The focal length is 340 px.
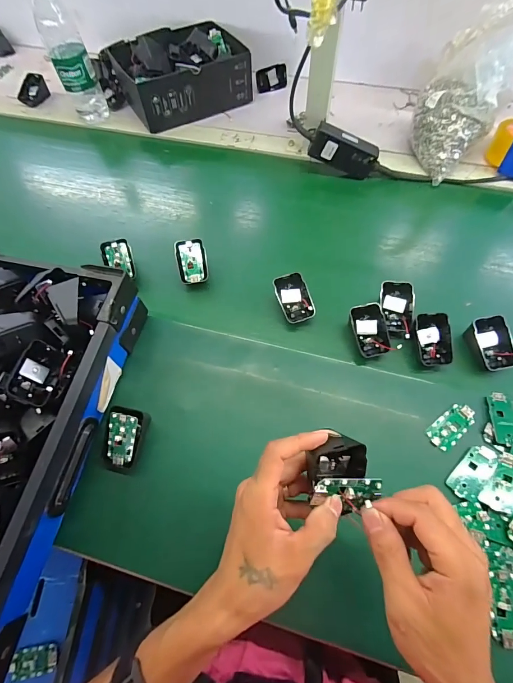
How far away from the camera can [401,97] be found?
749mm

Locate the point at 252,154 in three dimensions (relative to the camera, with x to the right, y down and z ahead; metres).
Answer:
(-0.008, -0.366, 0.663)

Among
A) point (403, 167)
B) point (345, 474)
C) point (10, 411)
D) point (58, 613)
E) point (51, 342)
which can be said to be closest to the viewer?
point (345, 474)

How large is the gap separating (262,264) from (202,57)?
0.48m

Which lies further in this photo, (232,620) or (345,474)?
(345,474)

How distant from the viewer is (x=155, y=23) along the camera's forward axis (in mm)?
863

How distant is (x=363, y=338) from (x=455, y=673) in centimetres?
32.8

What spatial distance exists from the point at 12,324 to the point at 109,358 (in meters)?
0.11

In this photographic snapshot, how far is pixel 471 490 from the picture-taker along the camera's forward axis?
0.38 meters

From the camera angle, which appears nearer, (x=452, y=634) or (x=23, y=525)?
(x=452, y=634)

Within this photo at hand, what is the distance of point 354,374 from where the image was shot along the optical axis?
1.502 ft

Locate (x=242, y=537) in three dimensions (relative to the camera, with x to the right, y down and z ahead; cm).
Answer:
(-1.0, 14.1, 24.4)

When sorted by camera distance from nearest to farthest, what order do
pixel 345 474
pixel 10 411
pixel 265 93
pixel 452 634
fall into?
pixel 452 634 → pixel 345 474 → pixel 10 411 → pixel 265 93

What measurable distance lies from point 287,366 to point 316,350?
2.05 inches

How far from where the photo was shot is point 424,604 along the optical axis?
0.22m

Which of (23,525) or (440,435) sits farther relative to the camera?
(440,435)

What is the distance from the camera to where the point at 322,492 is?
0.835ft

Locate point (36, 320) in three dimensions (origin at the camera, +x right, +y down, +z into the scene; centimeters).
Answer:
(-25.8, -2.5, 39.7)

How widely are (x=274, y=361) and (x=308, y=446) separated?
0.21m

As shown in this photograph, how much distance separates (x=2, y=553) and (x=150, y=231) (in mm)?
472

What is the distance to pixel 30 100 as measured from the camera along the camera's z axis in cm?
75.3

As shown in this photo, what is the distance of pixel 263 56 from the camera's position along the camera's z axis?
74.1 cm

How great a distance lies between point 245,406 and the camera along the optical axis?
1.483ft
